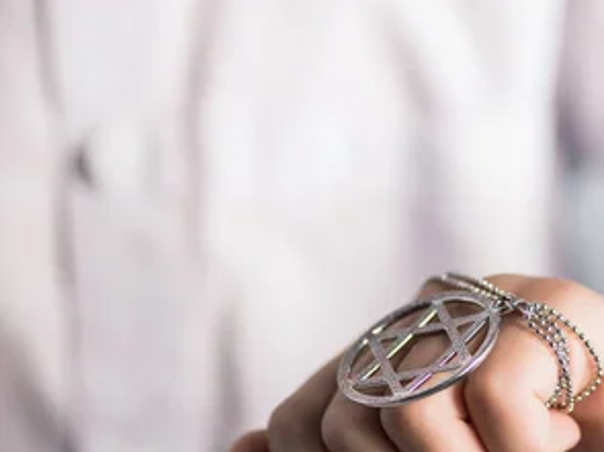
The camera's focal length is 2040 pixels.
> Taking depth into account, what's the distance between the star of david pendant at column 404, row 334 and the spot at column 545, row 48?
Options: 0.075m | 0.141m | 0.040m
0.141m
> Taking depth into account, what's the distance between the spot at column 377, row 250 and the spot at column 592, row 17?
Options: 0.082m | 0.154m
0.082m
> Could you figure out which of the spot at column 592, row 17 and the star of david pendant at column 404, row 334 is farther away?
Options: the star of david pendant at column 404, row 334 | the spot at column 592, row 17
the spot at column 592, row 17
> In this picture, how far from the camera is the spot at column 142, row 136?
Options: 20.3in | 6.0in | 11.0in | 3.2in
20.3in
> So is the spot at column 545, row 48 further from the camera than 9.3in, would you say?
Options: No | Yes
Yes
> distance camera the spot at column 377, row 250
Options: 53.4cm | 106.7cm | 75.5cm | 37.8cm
53.4cm
